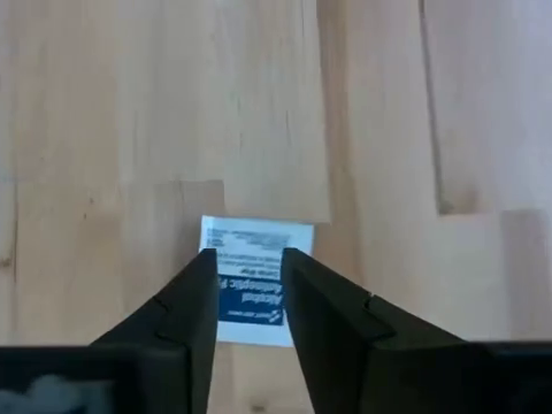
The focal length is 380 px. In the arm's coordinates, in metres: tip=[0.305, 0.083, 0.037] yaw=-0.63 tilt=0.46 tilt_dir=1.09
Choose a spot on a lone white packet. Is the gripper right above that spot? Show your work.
Lone white packet: pixel (257, 280)
Going straight down, the gripper lands at: (255, 262)
Offset right in the picture ≈ 0.001 m
Offset up in the picture ≈ -0.007 m
Picture right, in the arm's axes = (cos(yaw), sin(yaw)) = (cos(-0.63), sin(-0.63)) = (0.808, -0.589)
Picture up, in the arm's axes = (-sin(yaw), cos(yaw)) = (0.589, 0.808)
Move = offset right × picture right + offset up × picture up = 0.001 × (0.808, -0.589) + (-0.007) × (0.589, 0.808) = (-0.003, -0.006) m
New position = tip + move = (0.305, 0.083) + (-0.003, -0.006) = (0.302, 0.077) m
Distance to move = √((-0.003)² + (-0.006)²) = 0.007 m
Lined up (within 0.02 m)? 0.007 < 0.02, so yes
